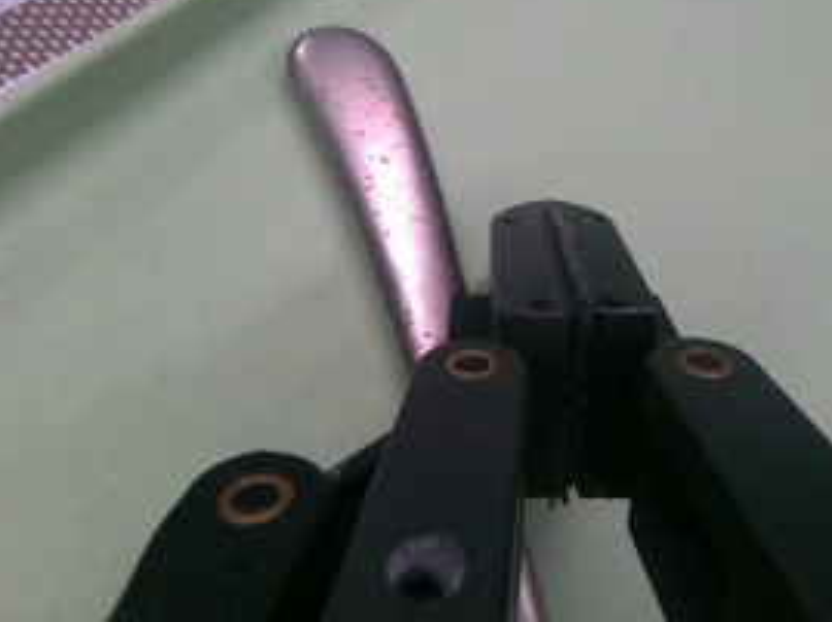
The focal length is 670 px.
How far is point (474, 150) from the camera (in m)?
0.12
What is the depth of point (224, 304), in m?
0.10
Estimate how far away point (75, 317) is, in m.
0.09
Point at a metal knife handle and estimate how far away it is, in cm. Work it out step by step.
Position in the image: (381, 184)
Edges: (352, 203), (435, 170)
Apparent span = √((435 − 352)² + (203 − 170)²) = 89 px
Real span ≈ 1.5 cm
Depth = focal length × real span / apparent span = 670 × 1.5 / 89 = 11.3 cm
